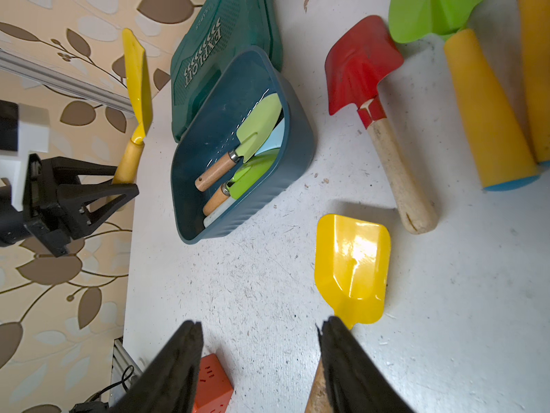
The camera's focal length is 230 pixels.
- How close are the fingertips to the wooden handle at [419, 217], distance-wise?
- 14.4 cm
- Does reaching the blade at [364, 56] mean moving the hand left or right?
- right
- how to center the jaws on the lidless dark teal storage box at [251, 79]? left or right, up or down, how much
- 0.8 cm to the left, then 8.6 cm up
- Distance from the jaw tips to the lidless dark teal storage box at [251, 79] along the approach axis?
- 26.4 cm
- Tell me whether the blade at [364, 56] is above or below the gripper axis in the wrist view, and how far.
- 10.3 cm up
- How far does the blade at [364, 56] lie from the point of view of this shot?
- 20.3 cm
